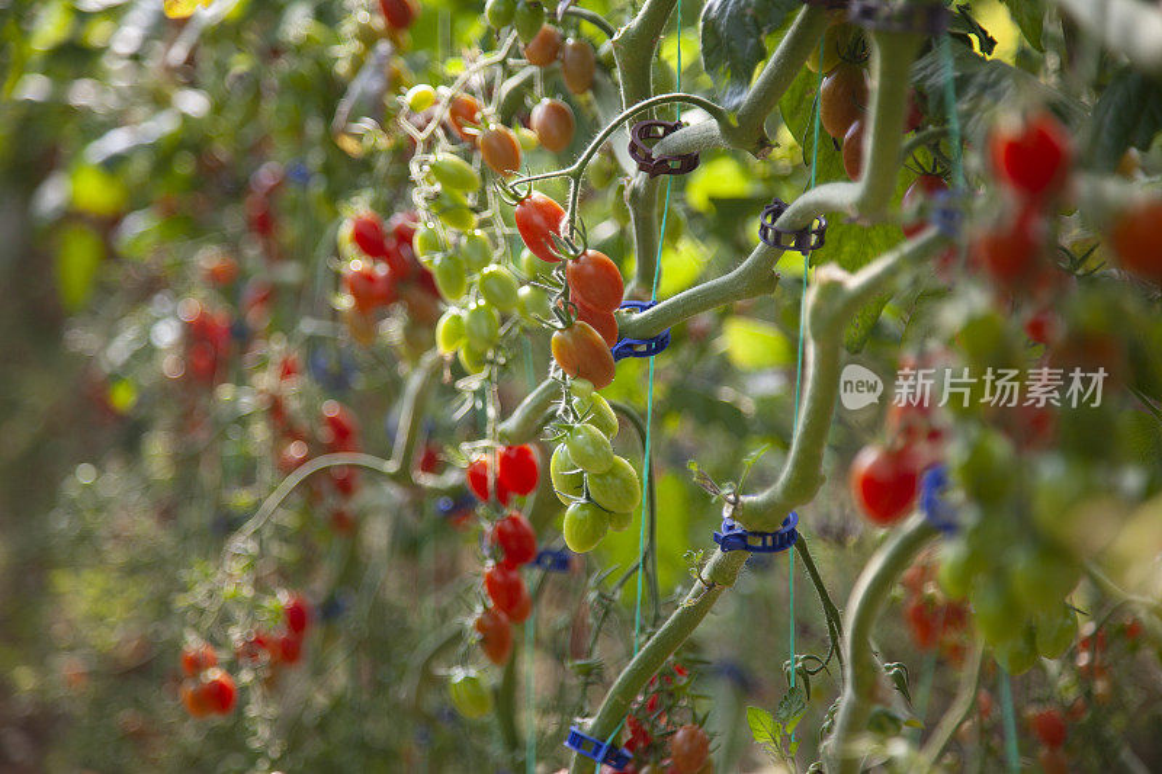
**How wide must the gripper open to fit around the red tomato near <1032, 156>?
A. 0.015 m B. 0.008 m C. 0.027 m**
C

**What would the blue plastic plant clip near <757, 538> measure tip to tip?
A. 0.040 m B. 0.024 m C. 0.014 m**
A

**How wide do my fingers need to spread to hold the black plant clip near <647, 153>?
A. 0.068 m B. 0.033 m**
B

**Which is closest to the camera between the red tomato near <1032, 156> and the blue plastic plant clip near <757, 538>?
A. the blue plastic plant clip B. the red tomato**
B

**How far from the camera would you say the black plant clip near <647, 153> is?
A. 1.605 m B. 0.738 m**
B

